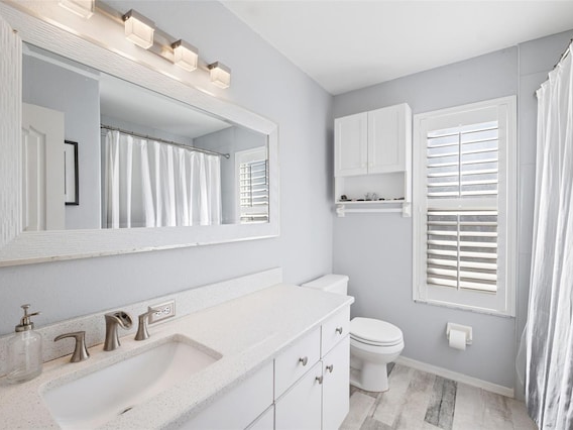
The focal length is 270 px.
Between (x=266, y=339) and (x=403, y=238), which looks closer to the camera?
(x=266, y=339)

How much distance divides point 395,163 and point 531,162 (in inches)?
35.0

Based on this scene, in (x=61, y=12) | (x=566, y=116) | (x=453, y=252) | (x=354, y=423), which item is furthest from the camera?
(x=453, y=252)

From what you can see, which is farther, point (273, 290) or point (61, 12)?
point (273, 290)

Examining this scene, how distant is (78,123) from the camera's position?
1.01 metres

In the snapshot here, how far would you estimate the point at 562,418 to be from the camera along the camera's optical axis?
3.85 feet

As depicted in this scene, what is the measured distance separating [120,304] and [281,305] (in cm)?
78

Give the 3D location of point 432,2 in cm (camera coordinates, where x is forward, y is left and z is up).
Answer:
(160, -85, 124)

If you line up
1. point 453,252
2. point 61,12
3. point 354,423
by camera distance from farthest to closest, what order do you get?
point 453,252 → point 354,423 → point 61,12

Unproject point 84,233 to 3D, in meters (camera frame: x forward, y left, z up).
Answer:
(1.01, 0.75, -0.07)

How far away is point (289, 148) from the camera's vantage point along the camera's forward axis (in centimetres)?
213

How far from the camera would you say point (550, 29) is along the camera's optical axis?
1.82 metres

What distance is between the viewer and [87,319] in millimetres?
1008

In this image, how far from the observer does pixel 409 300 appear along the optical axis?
2.39 metres

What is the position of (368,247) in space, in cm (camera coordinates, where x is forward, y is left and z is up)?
(259, -78, -31)

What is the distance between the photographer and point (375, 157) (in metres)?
2.35

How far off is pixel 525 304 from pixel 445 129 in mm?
1425

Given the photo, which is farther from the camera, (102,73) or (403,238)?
(403,238)

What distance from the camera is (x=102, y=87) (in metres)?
1.08

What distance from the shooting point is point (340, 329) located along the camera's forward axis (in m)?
1.55

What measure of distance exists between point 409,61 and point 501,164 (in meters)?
1.07

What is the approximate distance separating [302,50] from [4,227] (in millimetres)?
2023

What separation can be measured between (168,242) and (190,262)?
17cm
